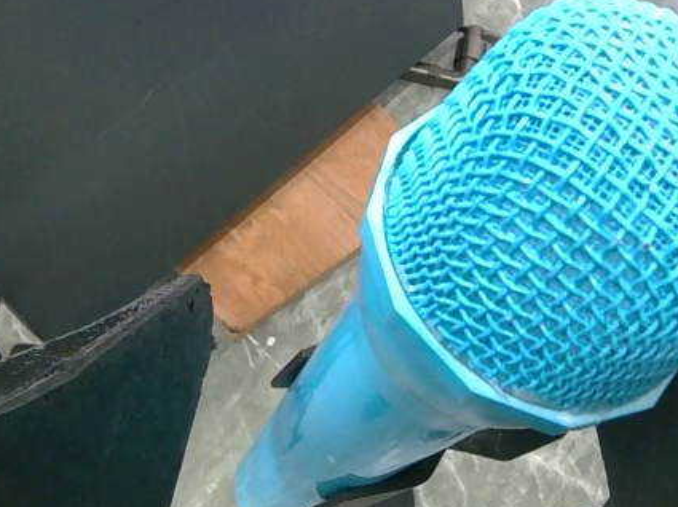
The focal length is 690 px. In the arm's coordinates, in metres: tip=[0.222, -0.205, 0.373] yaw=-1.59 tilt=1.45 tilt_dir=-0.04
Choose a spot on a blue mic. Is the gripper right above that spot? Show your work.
Blue mic: at (581, 209)
Spot straight below the gripper: (396, 292)
Error right in the image ≈ 0.004 m
Error up in the image ≈ -0.026 m, after correcting for the viewing angle (in raw pixels, the point is above the landing spot)
Image right, in the arm's axes = (cos(yaw), sin(yaw)) = (cos(-1.59), sin(-1.59)) = (-0.019, -1.000)
Image up, in the arm's axes = (-sin(yaw), cos(yaw)) = (1.000, -0.019)
Move = error right × image right + error up × image up = 0.004 × (-0.019, -1.000) + (-0.026) × (1.000, -0.019) = (-0.026, -0.004) m
Goal = tip + move = (0.222, -0.205) + (-0.026, -0.004) = (0.196, -0.209) m
Length of the move = √((-0.026)² + (-0.004)²) = 0.026 m
Lined up (within 0.02 m)? 0.026 ≥ 0.02, so no
